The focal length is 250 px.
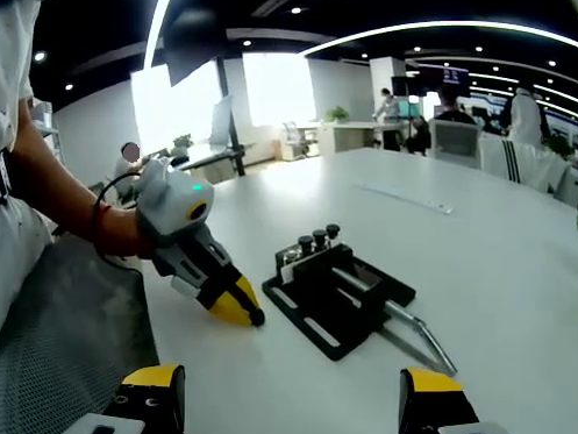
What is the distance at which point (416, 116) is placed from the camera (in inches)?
137.12

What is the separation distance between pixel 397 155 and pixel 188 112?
13.023 feet

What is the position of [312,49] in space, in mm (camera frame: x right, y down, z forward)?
(505, -3719, 4512)

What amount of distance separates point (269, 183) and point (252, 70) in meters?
4.582

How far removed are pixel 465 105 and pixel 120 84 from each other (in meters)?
7.179

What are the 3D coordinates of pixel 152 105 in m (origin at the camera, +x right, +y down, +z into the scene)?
(-2.339, -2.054, 3.558)

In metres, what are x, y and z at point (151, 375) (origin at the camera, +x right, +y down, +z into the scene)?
(-0.081, 0.088, 0.105)

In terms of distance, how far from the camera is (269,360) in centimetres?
21.3

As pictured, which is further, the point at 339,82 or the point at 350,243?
the point at 339,82

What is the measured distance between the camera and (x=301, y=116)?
5.054 m

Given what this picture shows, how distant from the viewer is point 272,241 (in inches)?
17.36

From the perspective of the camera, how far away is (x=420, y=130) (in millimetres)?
3523

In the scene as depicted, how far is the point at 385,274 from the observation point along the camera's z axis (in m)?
0.304

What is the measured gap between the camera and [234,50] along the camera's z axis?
13.227 ft

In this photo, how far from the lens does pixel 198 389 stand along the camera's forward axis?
0.184 meters

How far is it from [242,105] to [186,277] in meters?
4.829

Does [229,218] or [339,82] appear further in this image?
[339,82]

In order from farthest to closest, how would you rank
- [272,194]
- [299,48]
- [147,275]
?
1. [299,48]
2. [272,194]
3. [147,275]

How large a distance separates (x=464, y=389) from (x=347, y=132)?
421.8cm

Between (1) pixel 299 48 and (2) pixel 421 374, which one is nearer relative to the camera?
(2) pixel 421 374

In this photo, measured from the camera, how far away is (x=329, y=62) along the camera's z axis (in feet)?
16.515

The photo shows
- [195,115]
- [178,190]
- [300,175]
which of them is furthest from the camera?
[195,115]

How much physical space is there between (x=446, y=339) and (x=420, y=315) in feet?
0.144
